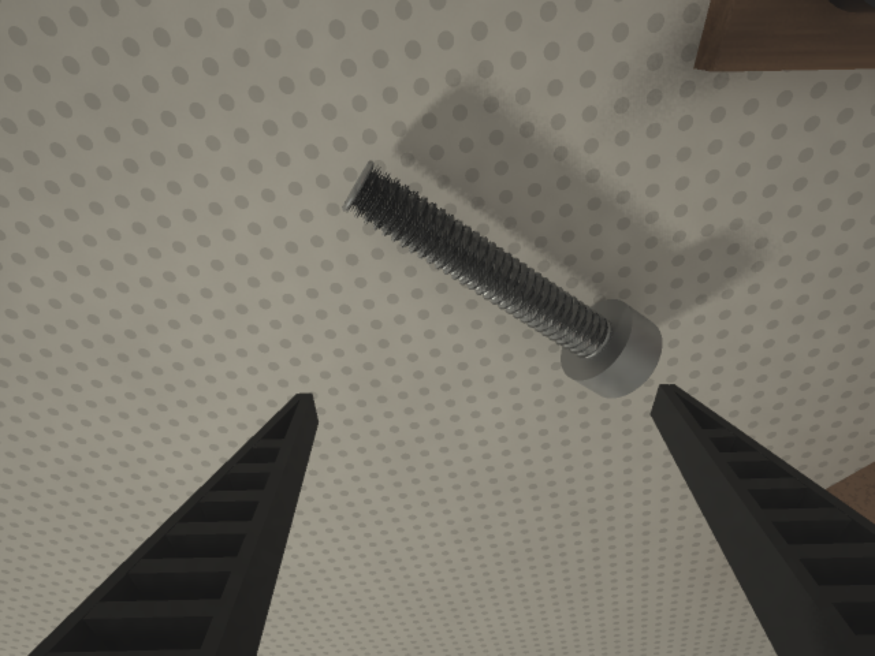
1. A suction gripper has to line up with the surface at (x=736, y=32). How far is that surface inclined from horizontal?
About 0 degrees
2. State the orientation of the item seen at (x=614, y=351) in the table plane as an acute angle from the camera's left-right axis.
About 35 degrees
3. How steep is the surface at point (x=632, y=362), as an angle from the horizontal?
About 19 degrees
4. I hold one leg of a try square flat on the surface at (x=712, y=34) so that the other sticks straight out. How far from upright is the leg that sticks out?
About 90 degrees
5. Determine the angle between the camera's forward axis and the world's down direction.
About 34 degrees
